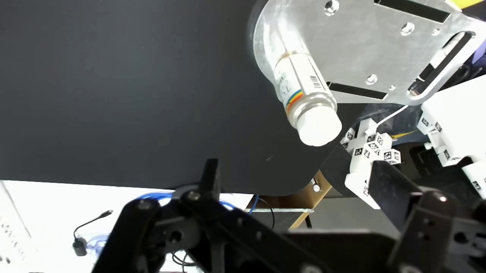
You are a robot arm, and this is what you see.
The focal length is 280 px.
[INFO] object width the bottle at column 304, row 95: 0.05 m
